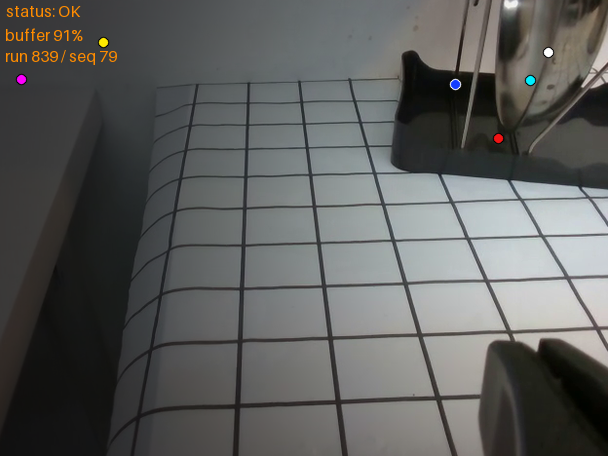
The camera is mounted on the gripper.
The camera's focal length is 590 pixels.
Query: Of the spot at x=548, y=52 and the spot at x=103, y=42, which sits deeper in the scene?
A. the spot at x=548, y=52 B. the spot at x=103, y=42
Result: B
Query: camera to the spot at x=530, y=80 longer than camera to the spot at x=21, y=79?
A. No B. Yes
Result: A
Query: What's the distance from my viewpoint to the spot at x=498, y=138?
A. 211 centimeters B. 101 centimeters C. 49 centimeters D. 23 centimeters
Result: C
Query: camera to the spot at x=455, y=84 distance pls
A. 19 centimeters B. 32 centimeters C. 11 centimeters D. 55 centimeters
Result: D
